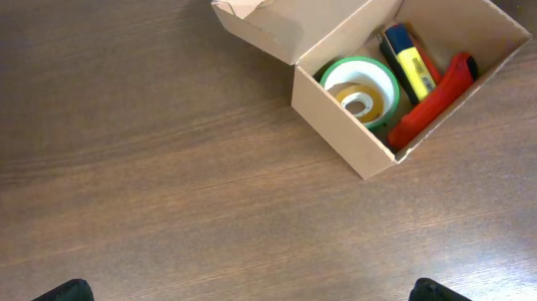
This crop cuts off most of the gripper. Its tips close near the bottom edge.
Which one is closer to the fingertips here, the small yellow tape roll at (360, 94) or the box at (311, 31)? box
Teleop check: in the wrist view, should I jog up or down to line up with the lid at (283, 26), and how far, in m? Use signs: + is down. -0.068
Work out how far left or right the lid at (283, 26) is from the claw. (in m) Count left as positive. -0.031
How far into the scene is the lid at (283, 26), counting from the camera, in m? 0.342
